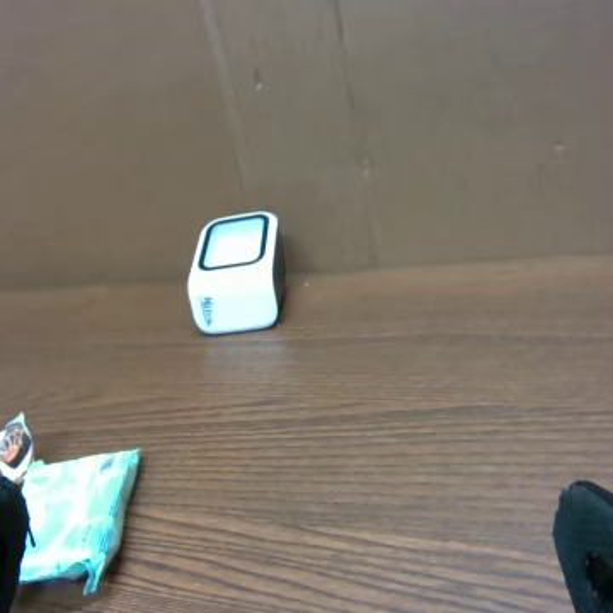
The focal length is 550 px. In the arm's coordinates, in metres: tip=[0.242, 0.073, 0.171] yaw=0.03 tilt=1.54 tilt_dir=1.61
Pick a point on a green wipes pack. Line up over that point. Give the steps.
Green wipes pack: at (79, 491)
Spot straight below the gripper: below the image
Gap right in the image ≈ -0.166 m
Gap up in the image ≈ 0.179 m
Image right, in the arm's axes = (cos(yaw), sin(yaw)) = (cos(0.03), sin(0.03)) = (1.000, 0.030)
Image up, in the arm's axes = (-sin(yaw), cos(yaw)) = (-0.030, 1.000)
Move = gap right × image right + gap up × image up = -0.166 × (1.000, 0.030) + 0.179 × (-0.030, 1.000) = (-0.171, 0.174) m
Goal = tip + move = (0.242, 0.073) + (-0.171, 0.174) = (0.071, 0.247) m
Length of the move = √((-0.171)² + 0.174²) = 0.244 m
Lined up already (within 0.02 m)? 0.244 ≥ 0.02, so no
